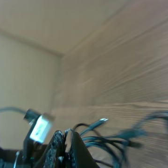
the spot at <113, 10> depth from viewpoint:
0.63 metres
Euclidean distance the spot at <127, 134> to the spot at <4, 74>:
0.82 metres
the spot at <4, 74> distance to camera:
0.92 metres
extra camera distance the spot at <17, 125> compared to the spot at <120, 48>:
0.37 metres
estimated depth of the spot at <127, 134>:
0.42 metres
